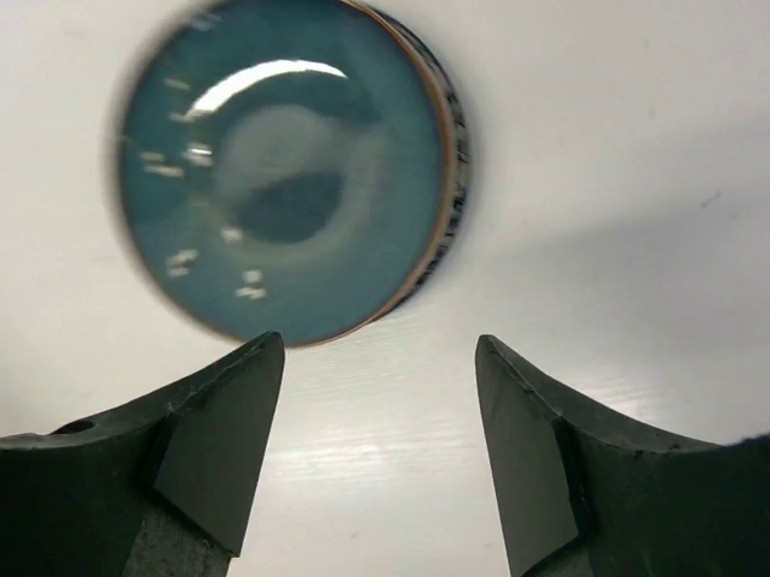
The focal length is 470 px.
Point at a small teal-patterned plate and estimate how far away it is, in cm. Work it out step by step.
Position in the image: (292, 150)
Edge pixels: (117, 173), (467, 173)
Apparent span = 467 - 117 = 350 px
True span: about 23.2 cm
Distance = focal length * true span / apparent span = 470 * 23.2 / 350 = 31.2 cm
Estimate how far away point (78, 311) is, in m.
0.388
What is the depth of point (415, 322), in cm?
33.6
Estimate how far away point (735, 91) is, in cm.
28.6
